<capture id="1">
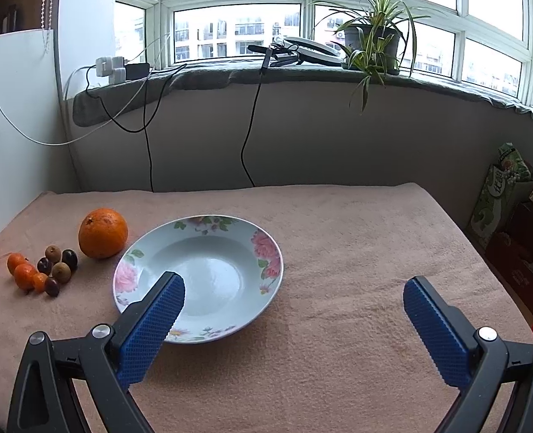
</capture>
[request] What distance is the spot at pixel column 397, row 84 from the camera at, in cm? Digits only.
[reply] 46.0
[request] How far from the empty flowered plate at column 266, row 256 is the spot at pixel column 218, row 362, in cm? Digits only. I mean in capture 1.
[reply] 12.1
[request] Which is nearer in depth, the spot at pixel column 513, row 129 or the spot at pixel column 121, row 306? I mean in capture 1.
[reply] spot at pixel column 121, row 306
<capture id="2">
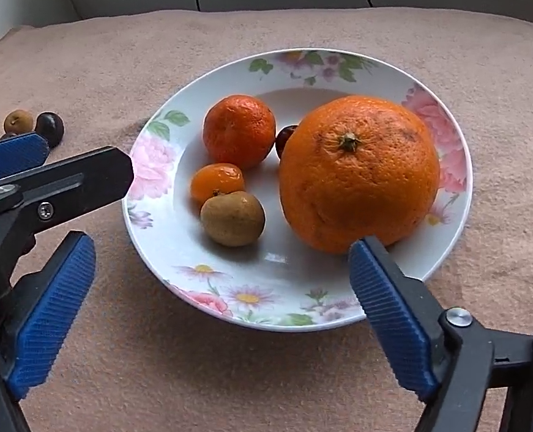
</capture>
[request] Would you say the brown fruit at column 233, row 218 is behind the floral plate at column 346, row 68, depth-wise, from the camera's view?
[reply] no
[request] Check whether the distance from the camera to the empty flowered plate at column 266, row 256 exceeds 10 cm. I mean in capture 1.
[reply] yes
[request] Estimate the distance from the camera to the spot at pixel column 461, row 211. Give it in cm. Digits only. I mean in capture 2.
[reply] 15.1
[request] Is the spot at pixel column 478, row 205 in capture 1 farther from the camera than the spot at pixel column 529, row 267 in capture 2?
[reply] yes
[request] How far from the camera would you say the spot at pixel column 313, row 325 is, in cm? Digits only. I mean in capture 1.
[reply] 22.5
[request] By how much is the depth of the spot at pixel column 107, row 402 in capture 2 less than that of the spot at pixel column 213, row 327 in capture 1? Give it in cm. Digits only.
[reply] 5.6
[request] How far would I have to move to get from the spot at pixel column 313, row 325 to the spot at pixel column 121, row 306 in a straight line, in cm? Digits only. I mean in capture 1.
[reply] 17.8
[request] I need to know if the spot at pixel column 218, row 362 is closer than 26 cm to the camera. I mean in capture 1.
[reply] yes
